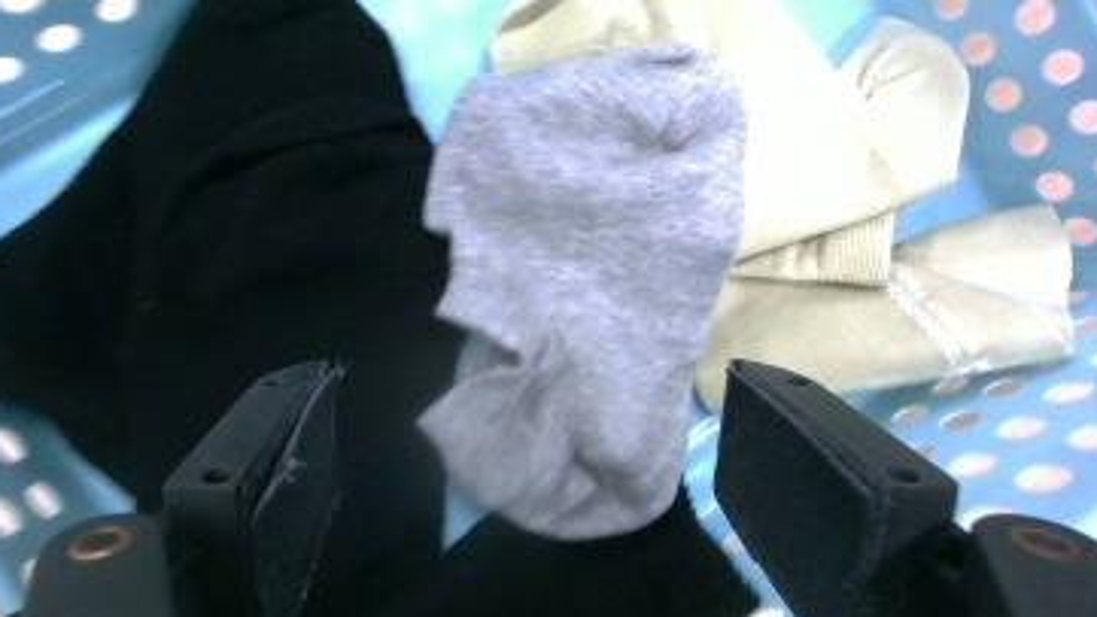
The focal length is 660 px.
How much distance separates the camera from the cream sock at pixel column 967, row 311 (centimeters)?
16.5 cm.
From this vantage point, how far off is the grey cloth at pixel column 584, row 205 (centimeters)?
16.3 cm.
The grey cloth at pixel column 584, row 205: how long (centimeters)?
11.9 cm.
